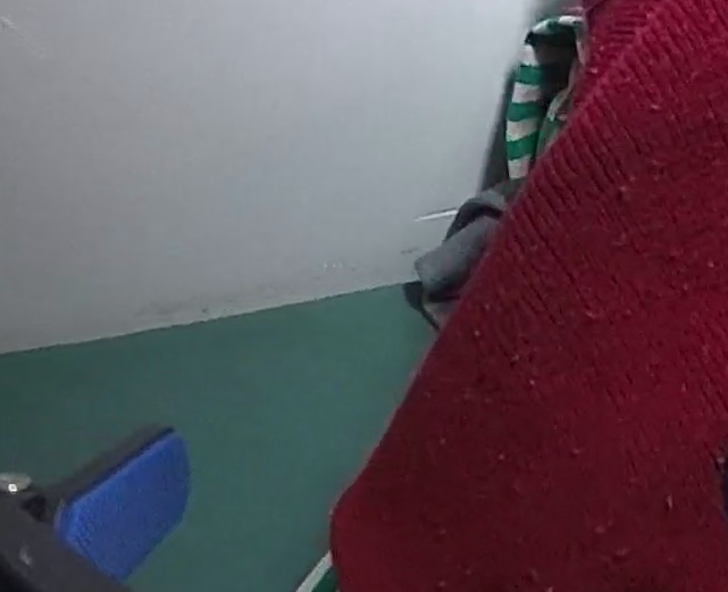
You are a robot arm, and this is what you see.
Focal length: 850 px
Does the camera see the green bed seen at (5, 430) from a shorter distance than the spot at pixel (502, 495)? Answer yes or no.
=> no
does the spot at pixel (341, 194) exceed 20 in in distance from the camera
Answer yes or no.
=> no
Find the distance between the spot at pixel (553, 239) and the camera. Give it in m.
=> roughly 0.160 m
